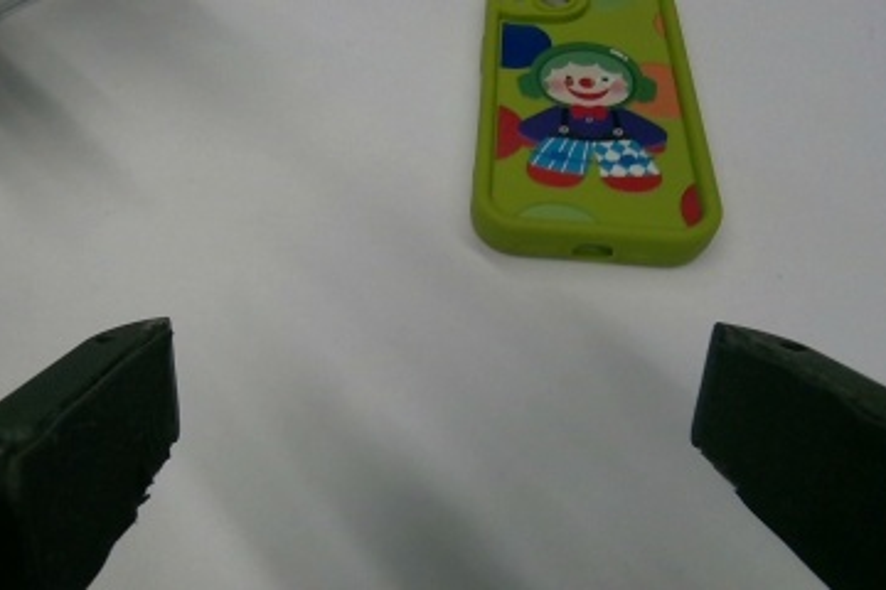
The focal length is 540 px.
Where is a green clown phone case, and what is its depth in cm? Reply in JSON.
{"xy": [596, 190], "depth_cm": 17.0}
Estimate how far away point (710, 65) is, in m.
0.205
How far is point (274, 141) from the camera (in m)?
0.209
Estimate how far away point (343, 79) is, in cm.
22.3
